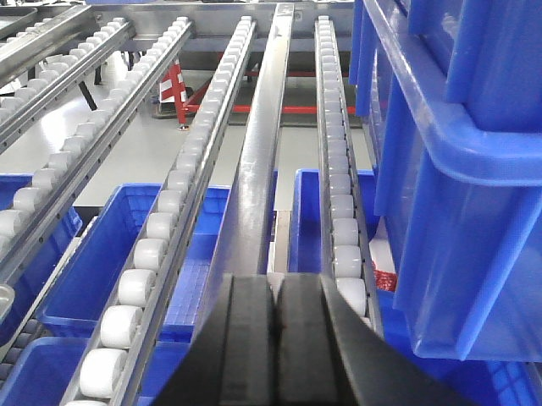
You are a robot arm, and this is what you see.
camera-to-spot at pixel [486, 233] distance (cm): 20.9
3D dist the spot at pixel [129, 337] to the spot at pixel [456, 107] (cm): 26.3
3D dist the spot at pixel [486, 233] to the spot at pixel [376, 74] (cm): 30.2
which nearer the spot at pixel [376, 74] or the spot at pixel [334, 74]: spot at pixel [376, 74]
